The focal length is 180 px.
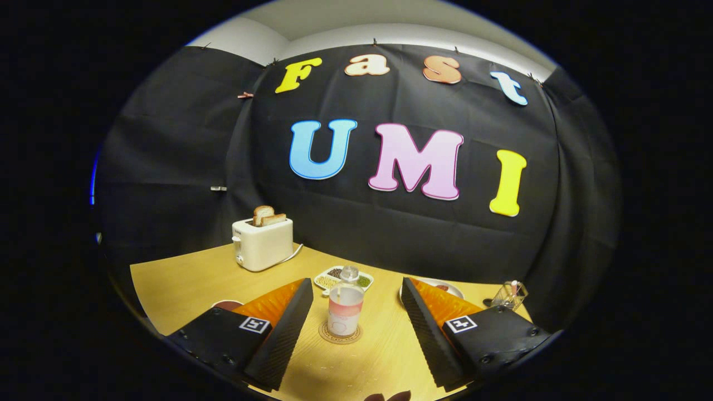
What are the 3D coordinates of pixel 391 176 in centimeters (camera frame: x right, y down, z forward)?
(11.3, -13.9, 68.4)

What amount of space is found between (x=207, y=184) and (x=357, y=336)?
3.927 ft

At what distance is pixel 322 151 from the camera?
769mm

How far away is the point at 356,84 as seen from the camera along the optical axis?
0.704 metres

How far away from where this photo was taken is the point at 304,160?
2.622 feet

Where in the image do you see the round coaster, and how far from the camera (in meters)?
[341, 340], 0.253 meters

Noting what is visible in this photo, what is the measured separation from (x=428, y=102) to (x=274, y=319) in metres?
0.864

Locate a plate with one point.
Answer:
[447, 288]

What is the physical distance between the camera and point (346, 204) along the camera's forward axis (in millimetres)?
749

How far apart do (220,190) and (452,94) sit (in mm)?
1421

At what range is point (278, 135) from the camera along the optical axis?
0.846 metres

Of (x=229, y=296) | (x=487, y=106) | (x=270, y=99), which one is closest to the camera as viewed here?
(x=229, y=296)

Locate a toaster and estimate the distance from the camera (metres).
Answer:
(262, 242), 0.517 metres

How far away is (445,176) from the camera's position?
623 mm

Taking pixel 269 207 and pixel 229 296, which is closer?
pixel 229 296

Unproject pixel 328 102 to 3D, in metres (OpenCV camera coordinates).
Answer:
(-0.165, -0.594, 0.750)

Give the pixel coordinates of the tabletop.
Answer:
(184, 284)

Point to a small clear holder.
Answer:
(509, 294)

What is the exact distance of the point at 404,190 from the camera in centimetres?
67.3

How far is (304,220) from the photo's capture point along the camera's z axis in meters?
0.823

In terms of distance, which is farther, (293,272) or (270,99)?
(270,99)

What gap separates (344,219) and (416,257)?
0.345 m
